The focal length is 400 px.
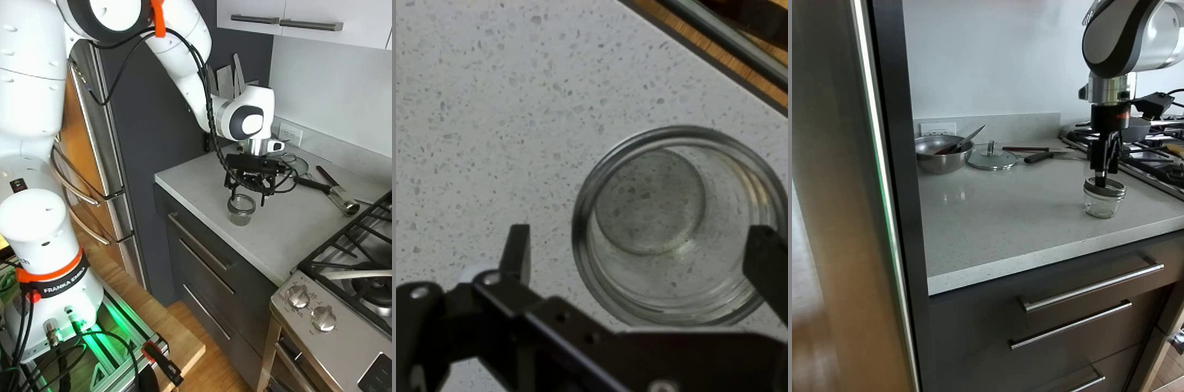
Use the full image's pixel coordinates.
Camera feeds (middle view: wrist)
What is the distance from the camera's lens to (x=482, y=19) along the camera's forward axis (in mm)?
206

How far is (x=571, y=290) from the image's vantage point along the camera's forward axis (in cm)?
23.8

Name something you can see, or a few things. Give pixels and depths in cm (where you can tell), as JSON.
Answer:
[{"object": "ring", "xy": [581, 218]}, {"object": "bowl", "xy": [650, 201], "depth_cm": 22.9}]

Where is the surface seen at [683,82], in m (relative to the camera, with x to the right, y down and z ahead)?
(0.049, -0.061, 0.220)

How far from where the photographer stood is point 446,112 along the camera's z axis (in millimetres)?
213

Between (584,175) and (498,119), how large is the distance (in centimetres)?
5.7

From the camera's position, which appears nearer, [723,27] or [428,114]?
[428,114]

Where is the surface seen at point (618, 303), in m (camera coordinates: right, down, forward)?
(0.015, 0.060, 0.227)

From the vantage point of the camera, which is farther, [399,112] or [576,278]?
[576,278]

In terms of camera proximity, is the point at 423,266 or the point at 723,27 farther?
the point at 723,27

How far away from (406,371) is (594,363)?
0.125 feet

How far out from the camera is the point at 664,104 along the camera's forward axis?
0.22 m

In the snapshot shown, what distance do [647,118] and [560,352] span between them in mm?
163

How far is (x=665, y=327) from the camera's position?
22.8 centimetres

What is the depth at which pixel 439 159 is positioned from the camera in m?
0.22

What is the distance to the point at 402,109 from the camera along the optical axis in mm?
211

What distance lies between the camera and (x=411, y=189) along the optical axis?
21.9 cm

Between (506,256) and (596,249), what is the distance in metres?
0.11
